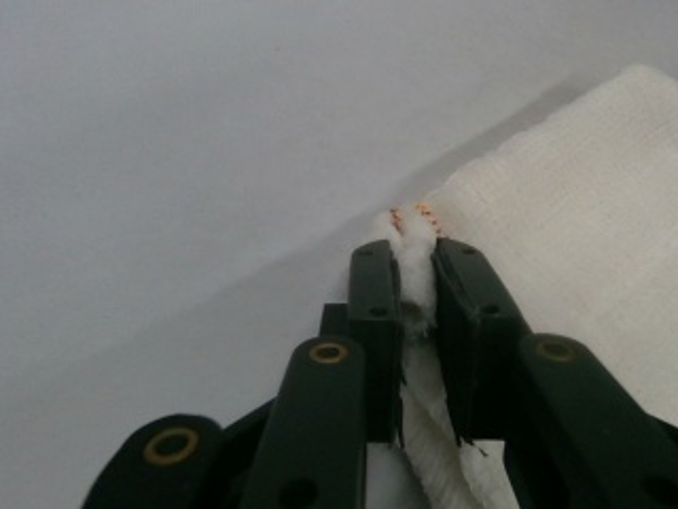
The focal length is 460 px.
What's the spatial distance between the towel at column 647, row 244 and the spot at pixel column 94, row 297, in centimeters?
12.2cm.
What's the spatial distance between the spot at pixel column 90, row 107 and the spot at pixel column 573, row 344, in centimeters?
12.5cm.
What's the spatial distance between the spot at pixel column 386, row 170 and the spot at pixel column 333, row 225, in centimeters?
2.4cm.
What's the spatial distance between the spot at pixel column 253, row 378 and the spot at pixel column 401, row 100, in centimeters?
9.2cm.
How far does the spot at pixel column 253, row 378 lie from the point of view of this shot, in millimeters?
100mm.
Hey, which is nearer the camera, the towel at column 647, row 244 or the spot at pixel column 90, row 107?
The towel at column 647, row 244.
